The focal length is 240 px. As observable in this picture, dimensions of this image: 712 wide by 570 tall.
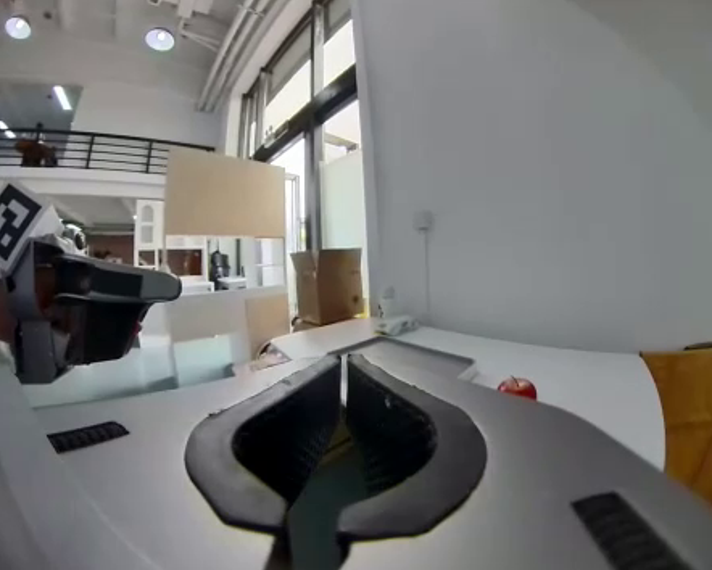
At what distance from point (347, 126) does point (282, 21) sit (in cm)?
237.0

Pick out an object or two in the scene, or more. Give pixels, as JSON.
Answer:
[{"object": "apple", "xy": [514, 390]}]

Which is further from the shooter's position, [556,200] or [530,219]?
[530,219]

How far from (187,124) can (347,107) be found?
4553 millimetres

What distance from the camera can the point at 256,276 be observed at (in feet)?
6.738

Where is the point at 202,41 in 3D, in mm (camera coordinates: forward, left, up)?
(2575, 2843, 4381)

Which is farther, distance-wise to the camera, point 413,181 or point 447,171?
point 413,181

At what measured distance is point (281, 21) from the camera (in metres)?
2.212

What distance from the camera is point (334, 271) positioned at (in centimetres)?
139.9

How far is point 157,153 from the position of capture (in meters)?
3.621

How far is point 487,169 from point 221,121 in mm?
5722

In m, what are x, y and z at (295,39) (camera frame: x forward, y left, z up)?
(2.478, 0.889, 3.691)

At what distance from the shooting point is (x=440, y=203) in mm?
1071

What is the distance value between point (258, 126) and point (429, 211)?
12.185ft

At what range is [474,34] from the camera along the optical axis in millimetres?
723

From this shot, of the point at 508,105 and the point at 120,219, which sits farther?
the point at 120,219

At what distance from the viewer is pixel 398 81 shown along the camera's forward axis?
1.079 metres

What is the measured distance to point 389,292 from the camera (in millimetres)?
1148
